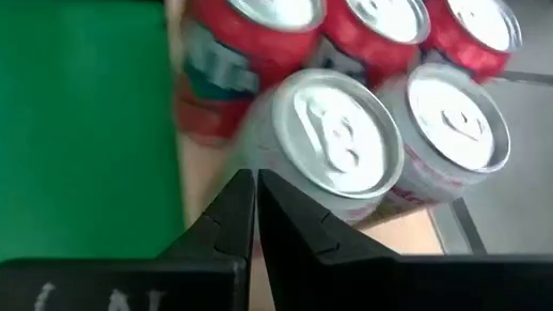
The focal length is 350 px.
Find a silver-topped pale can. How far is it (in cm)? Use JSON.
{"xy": [442, 109], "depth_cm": 15.8}
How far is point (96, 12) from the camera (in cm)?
33.4
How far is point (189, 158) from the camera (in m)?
0.244
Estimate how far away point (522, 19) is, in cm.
229.5
